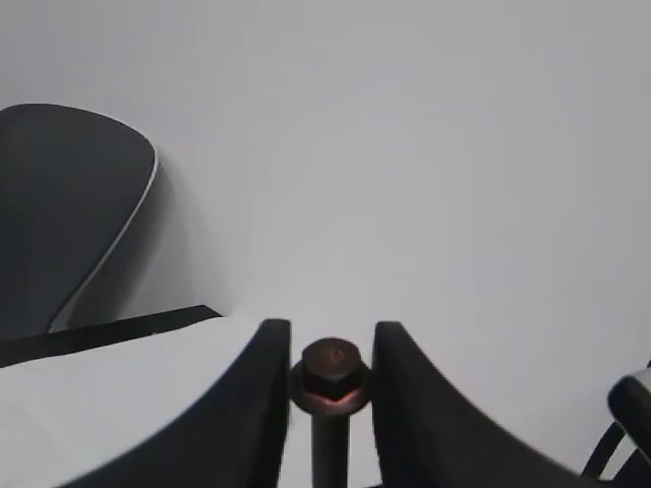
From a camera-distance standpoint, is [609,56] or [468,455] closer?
[468,455]

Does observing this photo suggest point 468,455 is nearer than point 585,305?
Yes

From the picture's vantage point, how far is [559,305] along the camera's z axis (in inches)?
23.80

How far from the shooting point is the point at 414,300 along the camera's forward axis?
701 mm

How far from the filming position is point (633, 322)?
1.859 ft

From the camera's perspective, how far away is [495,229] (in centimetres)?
63.8

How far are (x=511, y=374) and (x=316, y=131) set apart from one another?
1.425ft

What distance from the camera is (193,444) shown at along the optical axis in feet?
0.221

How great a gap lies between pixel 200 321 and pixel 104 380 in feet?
0.764

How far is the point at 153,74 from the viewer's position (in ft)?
3.124

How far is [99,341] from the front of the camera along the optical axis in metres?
0.668

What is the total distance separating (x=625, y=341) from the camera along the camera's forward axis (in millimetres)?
572

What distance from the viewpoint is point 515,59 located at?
61.4cm

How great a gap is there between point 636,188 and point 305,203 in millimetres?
438

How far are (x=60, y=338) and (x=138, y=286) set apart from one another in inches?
13.71

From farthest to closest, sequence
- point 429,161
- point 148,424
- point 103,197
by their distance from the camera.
point 103,197, point 429,161, point 148,424

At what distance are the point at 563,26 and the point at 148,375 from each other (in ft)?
2.117

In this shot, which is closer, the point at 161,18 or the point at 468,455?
the point at 468,455

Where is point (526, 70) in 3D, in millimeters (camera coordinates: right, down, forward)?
(240, -182, 608)

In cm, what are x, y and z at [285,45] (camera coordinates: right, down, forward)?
(-6.4, -27.8, 79.0)

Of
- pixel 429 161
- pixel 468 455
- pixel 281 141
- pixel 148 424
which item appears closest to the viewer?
pixel 468 455

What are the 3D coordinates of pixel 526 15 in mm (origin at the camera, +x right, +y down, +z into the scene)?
(238, -246, 604)

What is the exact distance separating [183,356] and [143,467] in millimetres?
672
